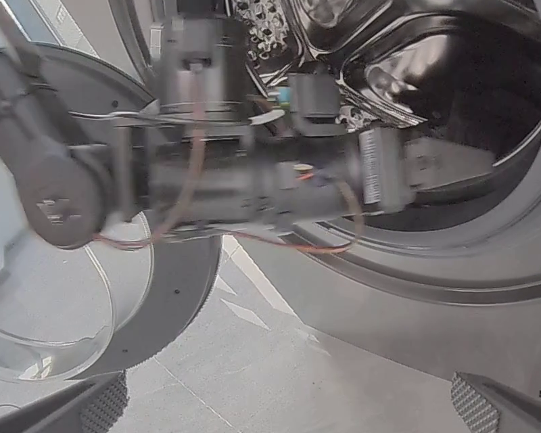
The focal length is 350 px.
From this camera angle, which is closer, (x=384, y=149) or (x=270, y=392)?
(x=384, y=149)

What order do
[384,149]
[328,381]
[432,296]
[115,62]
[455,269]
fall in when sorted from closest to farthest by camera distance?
[384,149] → [455,269] → [432,296] → [115,62] → [328,381]

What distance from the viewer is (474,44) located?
15.07 inches

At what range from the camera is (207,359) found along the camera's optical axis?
2.469 feet

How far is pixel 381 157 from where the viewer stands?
21.7 cm

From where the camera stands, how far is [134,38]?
321 mm

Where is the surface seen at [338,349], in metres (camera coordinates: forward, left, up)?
(0.607, -0.121, -0.240)

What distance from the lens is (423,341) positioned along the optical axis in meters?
0.41

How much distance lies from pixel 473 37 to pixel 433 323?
14.07 inches

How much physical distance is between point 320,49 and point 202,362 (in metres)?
0.68

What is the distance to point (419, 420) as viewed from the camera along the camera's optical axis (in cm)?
44.0

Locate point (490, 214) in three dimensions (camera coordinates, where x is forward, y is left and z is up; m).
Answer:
(0.214, -0.149, 0.000)

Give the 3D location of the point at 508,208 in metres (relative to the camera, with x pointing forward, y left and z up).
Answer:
(0.198, -0.153, 0.004)

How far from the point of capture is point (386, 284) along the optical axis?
1.175 ft

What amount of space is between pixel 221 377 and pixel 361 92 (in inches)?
24.31

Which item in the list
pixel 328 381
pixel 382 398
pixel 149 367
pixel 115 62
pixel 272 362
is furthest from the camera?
pixel 149 367

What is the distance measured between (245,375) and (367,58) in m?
0.62

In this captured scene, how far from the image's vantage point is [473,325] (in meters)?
0.31

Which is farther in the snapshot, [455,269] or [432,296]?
[432,296]

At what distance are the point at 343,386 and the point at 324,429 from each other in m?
0.08

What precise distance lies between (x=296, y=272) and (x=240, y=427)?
329 millimetres

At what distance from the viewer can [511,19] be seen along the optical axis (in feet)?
1.06

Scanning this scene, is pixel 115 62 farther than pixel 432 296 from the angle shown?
Yes
